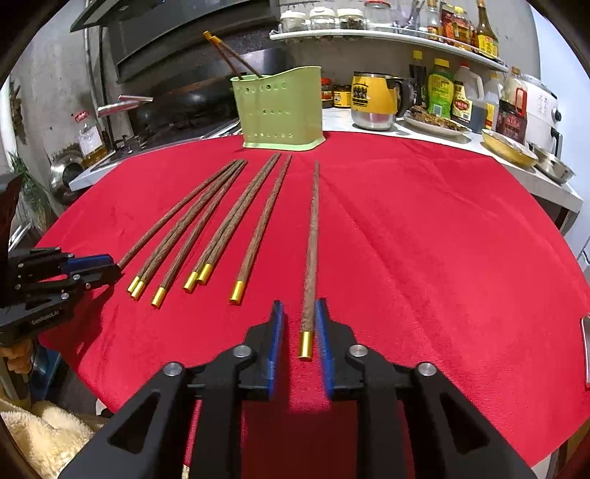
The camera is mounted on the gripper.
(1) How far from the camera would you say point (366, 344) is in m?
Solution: 0.11
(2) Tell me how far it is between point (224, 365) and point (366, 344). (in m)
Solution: 0.08
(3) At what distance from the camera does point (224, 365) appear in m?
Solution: 0.07
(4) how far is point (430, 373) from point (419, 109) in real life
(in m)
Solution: 0.68
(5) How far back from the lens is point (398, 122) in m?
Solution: 0.49
